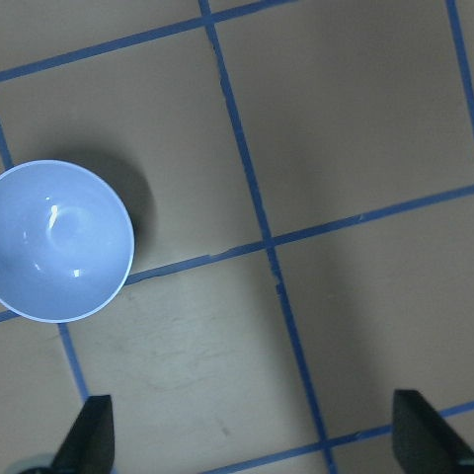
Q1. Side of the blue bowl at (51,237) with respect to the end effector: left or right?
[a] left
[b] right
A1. [a]

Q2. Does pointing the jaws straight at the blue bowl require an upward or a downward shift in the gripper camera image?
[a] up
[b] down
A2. [a]

